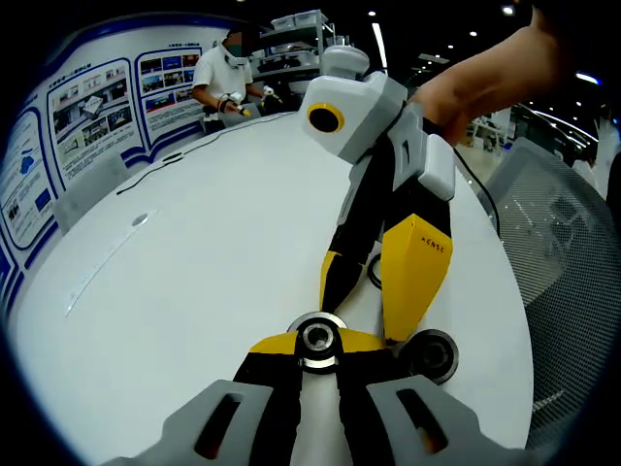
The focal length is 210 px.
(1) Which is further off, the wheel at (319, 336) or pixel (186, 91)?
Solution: pixel (186, 91)
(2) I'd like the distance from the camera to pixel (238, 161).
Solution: 45.8 cm
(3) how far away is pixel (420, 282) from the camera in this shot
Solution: 7.2 cm
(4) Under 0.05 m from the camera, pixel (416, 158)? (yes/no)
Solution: no
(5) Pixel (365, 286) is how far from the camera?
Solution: 16.9 cm
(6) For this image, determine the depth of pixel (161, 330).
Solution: 13.6 cm
